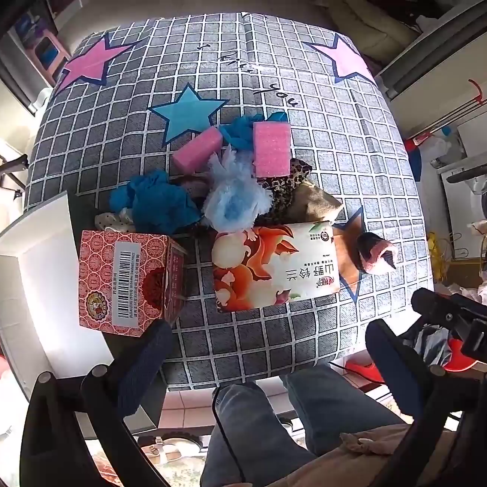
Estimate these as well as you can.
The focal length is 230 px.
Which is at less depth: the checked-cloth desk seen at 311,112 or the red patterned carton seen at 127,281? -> The red patterned carton
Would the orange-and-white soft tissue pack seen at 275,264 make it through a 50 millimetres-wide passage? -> Nope
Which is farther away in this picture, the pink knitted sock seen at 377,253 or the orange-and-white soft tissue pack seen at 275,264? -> The pink knitted sock
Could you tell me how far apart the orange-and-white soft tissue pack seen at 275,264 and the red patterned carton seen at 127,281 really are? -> 0.157 metres
